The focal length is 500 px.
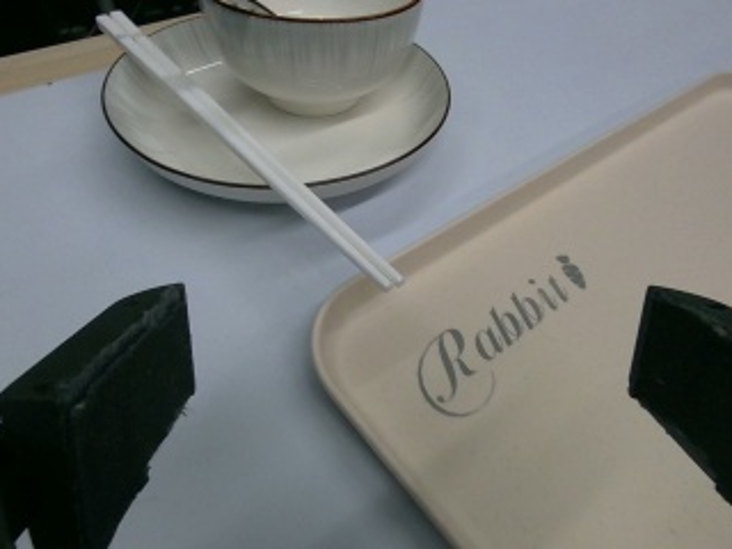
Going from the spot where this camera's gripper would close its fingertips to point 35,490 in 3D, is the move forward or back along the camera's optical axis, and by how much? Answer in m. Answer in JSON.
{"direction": "back", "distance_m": 0.054}

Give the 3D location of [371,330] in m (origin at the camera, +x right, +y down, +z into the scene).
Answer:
(0.002, 0.023, 0.205)

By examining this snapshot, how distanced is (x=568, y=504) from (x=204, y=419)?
0.129 m

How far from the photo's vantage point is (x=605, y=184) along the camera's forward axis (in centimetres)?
27.4

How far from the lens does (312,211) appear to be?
202mm

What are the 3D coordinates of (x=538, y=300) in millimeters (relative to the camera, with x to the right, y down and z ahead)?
(76, 12, 219)

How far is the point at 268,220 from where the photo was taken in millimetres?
245

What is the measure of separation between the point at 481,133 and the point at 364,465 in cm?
21.5

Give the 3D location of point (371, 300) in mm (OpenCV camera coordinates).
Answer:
(2, 11, 213)

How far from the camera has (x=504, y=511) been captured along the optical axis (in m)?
0.162

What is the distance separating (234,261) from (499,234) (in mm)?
128

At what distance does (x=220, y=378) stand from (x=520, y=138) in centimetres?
22.5

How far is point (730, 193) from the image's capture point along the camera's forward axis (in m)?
0.276

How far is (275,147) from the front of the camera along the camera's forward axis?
26.7cm

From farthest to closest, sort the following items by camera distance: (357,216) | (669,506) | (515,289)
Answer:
(357,216) → (515,289) → (669,506)

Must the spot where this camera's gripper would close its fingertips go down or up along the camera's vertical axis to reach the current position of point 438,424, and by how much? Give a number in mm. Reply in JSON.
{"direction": "down", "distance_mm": 47}

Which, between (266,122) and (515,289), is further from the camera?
(266,122)

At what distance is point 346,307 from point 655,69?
0.328 m

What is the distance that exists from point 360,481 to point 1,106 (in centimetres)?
29.5

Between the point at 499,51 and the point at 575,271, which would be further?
the point at 499,51

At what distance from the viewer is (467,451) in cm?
17.4

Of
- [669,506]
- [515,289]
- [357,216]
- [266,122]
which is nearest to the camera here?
[669,506]

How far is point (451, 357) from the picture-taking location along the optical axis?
198 millimetres

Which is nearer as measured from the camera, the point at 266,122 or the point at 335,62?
the point at 335,62

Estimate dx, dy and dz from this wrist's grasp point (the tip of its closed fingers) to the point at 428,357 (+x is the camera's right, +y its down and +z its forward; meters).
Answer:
(0.015, 0.026, 0.084)

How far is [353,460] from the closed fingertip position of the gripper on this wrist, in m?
0.083

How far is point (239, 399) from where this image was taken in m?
0.184
